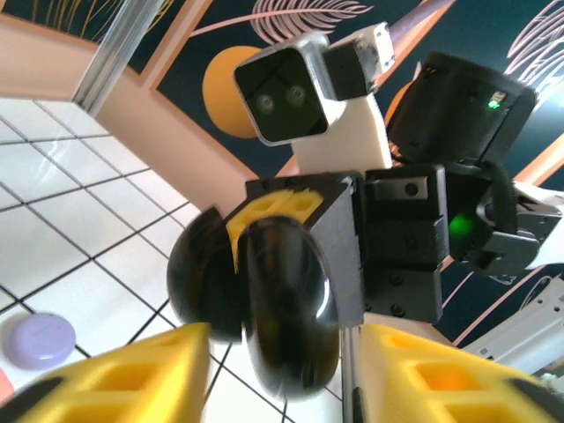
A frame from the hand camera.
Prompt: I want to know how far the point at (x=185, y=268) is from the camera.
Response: The depth is 8.8 centimeters.

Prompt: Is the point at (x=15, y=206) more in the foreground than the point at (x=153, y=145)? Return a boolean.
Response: true

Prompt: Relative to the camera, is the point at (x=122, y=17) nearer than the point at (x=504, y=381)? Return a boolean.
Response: false

